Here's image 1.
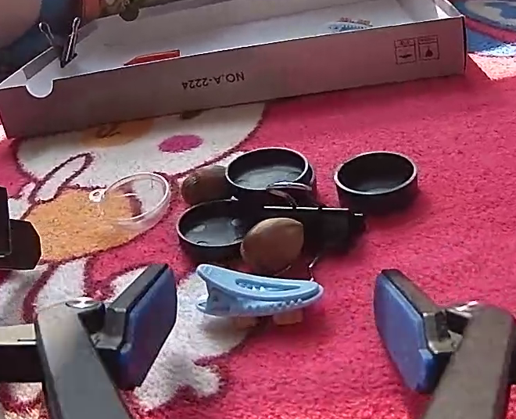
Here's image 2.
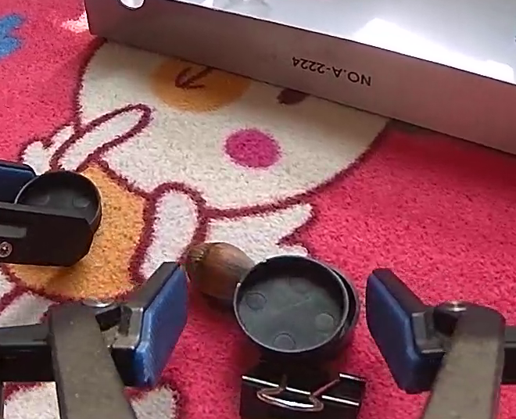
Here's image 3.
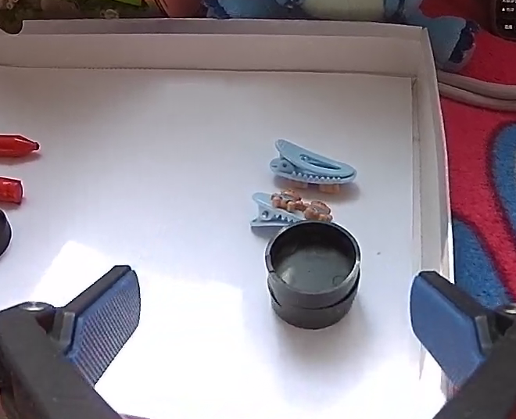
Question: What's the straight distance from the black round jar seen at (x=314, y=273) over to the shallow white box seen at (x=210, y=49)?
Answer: 16.5 cm.

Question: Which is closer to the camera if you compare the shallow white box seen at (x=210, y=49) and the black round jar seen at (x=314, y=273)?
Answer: The black round jar.

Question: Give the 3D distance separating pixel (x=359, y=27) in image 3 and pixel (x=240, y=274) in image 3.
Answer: 15.3 cm.

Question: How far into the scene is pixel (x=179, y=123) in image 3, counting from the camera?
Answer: 30.6 cm.

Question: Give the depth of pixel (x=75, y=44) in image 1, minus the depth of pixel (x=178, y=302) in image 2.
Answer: 36.4 cm.

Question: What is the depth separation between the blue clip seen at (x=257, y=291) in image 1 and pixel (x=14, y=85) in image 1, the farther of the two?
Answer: 16.7 cm.

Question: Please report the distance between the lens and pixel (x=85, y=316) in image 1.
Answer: 9.5 cm.

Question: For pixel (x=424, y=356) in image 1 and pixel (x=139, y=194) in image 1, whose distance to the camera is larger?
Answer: Pixel (x=139, y=194) in image 1.

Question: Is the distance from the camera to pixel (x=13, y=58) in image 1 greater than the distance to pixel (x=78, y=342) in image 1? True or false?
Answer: True.

